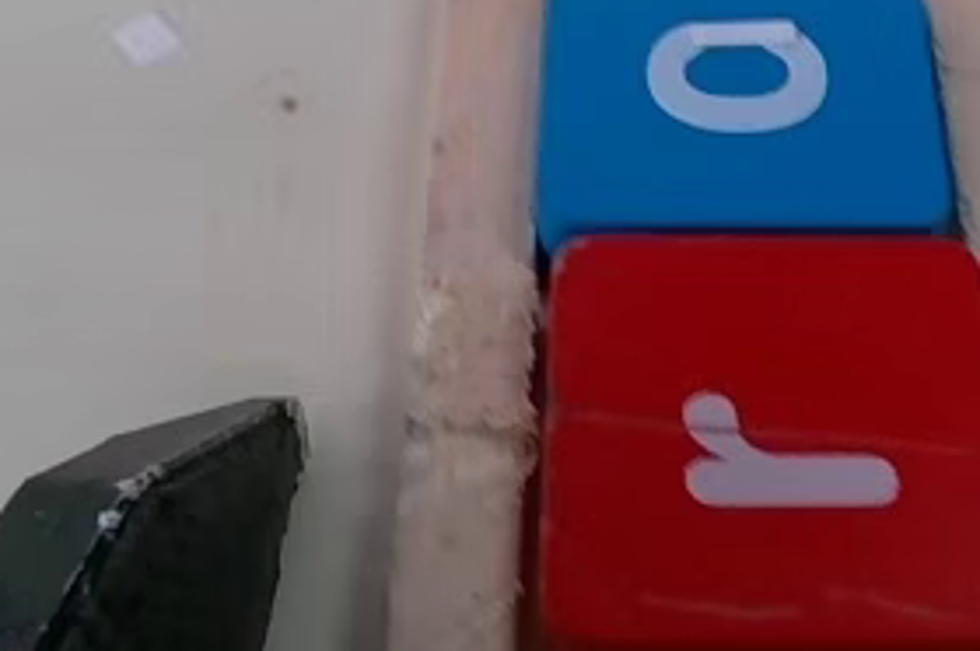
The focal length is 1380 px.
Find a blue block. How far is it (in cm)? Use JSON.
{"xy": [733, 85], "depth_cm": 10.5}
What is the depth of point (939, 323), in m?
0.093
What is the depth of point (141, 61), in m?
0.123
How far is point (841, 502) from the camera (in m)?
0.086
